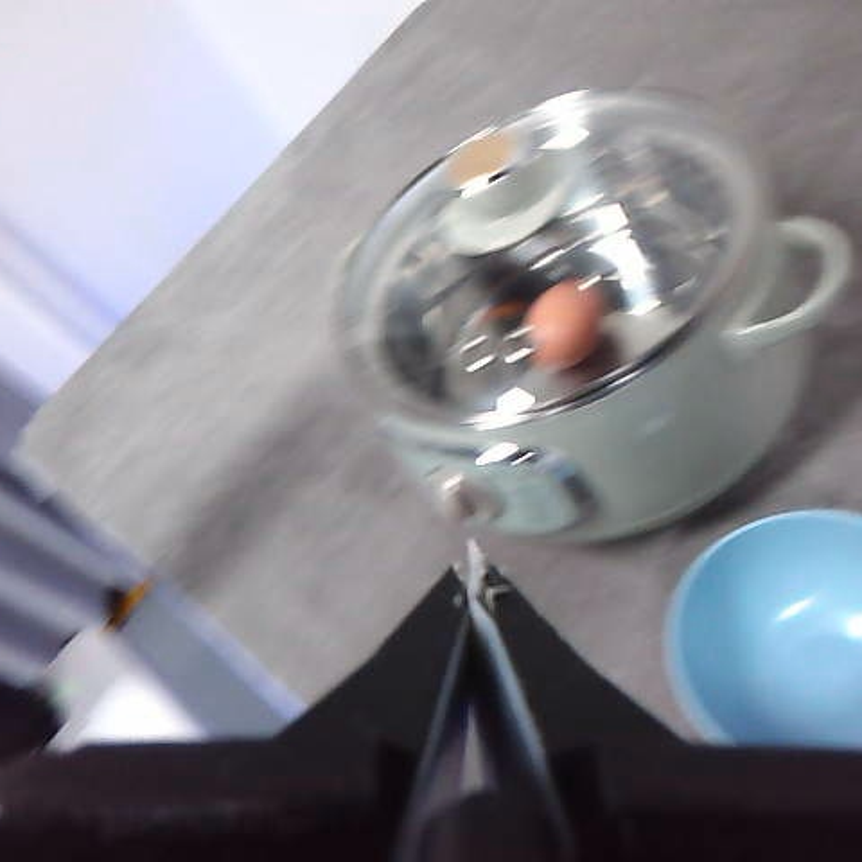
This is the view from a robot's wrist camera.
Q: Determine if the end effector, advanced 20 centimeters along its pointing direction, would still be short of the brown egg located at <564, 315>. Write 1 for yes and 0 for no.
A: 1
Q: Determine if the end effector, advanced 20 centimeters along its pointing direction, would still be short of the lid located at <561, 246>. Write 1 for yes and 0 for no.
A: 1
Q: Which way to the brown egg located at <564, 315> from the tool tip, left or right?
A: right
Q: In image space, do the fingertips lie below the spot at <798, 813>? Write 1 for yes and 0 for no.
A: 0
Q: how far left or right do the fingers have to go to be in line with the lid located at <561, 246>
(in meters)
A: right by 0.056
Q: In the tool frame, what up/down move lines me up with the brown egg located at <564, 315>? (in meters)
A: down by 0.034
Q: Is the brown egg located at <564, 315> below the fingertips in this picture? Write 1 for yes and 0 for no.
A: 0
